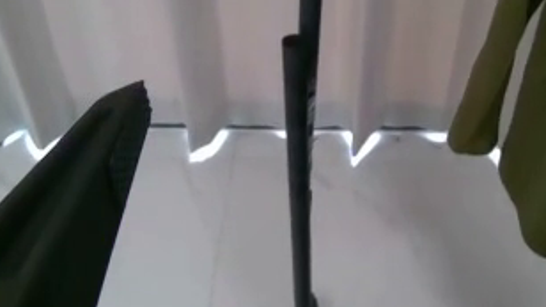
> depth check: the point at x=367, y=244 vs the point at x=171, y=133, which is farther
point at x=171, y=133
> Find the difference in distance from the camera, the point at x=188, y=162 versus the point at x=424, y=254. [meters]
0.20
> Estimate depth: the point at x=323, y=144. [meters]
1.49
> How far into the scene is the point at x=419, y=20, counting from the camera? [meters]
1.30
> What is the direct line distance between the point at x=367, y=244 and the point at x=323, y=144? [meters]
0.31
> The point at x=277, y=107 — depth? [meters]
1.52
